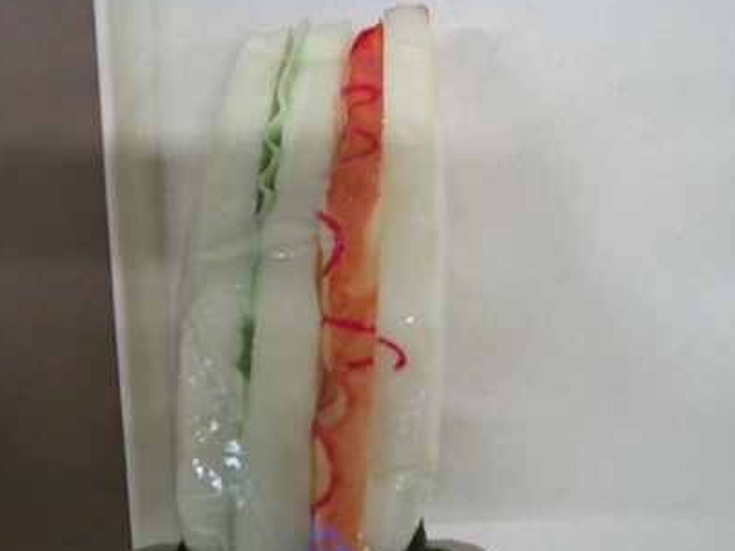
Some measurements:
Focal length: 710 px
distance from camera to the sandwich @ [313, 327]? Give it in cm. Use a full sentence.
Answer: The z-distance from the camera to the sandwich @ [313, 327] is 13.0 cm.
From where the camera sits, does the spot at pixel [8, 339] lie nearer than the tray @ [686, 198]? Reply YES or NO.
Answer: NO
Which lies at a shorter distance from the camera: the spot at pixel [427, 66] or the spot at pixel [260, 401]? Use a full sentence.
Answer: When the spot at pixel [427, 66] and the spot at pixel [260, 401] are compared by distance to the camera, the closer is the spot at pixel [260, 401].
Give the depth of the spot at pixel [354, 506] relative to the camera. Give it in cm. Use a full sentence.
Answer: The spot at pixel [354, 506] lies at roughly 11.8 cm from the camera.
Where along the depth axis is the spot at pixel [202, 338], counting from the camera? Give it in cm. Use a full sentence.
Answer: Seen from the camera, the spot at pixel [202, 338] lies at a depth of 13.3 cm.
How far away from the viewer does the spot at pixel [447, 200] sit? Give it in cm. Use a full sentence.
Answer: The distance between the camera and the spot at pixel [447, 200] comes out to 19.7 cm.
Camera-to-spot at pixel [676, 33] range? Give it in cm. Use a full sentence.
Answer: The camera sees the spot at pixel [676, 33] at a depth of 18.2 cm.
